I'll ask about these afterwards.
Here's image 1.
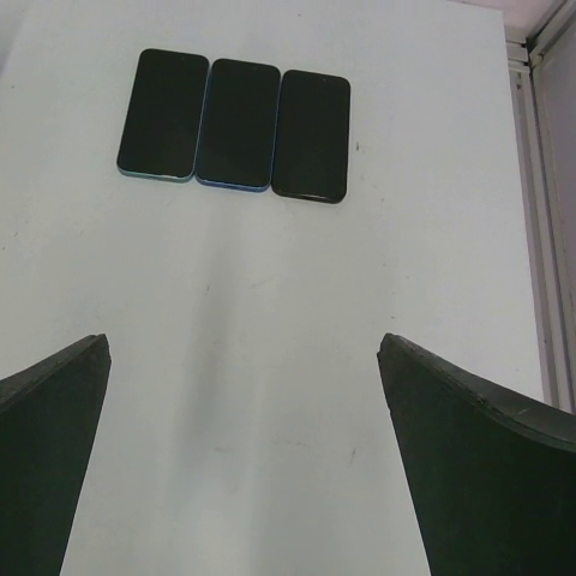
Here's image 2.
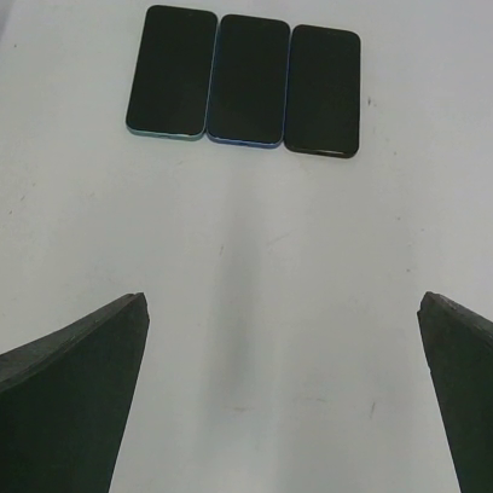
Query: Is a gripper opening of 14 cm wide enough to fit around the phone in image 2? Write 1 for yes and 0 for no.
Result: 1
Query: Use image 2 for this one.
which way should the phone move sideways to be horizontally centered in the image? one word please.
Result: right
